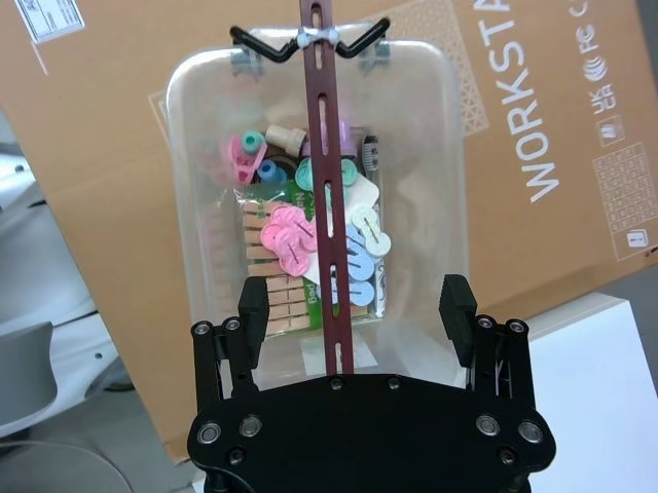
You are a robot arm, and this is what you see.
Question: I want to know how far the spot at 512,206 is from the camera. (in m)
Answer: 0.448 metres

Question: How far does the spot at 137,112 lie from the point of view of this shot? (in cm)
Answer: 39.6 centimetres

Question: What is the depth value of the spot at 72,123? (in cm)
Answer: 39.1 centimetres

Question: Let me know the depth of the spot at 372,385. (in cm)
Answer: 12.3 centimetres

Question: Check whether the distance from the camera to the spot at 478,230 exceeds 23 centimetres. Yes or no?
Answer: yes

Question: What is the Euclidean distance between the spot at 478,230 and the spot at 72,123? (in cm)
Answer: 43.4 centimetres

